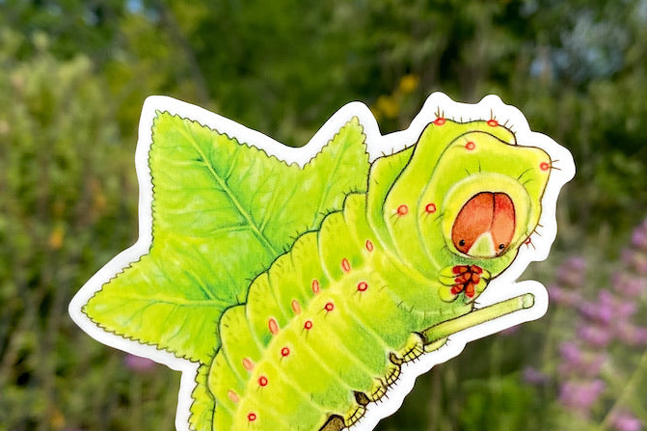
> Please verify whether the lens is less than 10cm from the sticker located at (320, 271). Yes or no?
no
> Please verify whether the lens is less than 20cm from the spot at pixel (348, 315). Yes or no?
yes
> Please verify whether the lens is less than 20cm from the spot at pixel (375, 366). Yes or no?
yes
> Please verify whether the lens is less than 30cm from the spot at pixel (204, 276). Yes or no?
yes
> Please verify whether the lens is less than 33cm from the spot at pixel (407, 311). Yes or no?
yes
